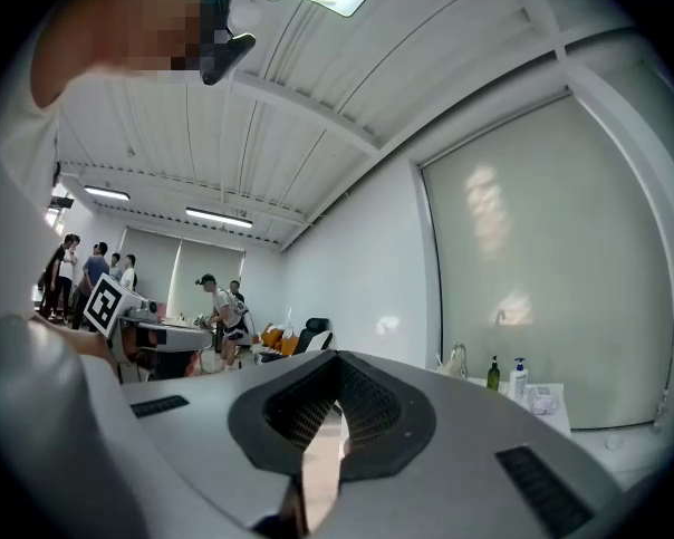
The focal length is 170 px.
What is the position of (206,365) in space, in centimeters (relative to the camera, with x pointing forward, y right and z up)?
(212.8, -211.6, -155.6)

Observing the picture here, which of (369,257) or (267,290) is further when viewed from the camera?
(267,290)

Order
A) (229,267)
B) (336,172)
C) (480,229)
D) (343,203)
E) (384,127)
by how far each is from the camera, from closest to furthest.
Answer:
1. (480,229)
2. (384,127)
3. (336,172)
4. (343,203)
5. (229,267)

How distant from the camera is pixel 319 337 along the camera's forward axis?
1.832 metres

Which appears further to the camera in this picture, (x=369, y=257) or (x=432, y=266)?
(x=369, y=257)

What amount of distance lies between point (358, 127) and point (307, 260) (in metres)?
2.184

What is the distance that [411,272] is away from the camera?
1.165 metres

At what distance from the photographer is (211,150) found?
59.72 inches

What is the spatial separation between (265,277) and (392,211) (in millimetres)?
3726

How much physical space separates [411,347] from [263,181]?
2623 millimetres

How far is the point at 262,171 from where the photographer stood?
1965 mm

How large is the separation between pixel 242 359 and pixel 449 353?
3.313 meters

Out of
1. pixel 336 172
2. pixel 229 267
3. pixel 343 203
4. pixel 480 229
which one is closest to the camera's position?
pixel 480 229

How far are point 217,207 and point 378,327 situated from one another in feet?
10.953

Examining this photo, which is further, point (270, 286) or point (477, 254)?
point (270, 286)

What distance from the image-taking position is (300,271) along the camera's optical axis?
319.3cm

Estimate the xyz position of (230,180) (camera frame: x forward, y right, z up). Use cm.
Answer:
(208.1, -156.1, 131.3)

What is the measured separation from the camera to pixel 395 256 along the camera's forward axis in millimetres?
1319

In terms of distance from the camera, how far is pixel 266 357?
67.95 inches

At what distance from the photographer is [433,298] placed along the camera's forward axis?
1.068 metres

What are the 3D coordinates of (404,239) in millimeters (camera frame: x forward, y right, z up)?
(1268, 530, 238)

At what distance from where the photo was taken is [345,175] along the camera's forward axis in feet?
6.681

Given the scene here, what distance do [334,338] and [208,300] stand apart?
3544 millimetres
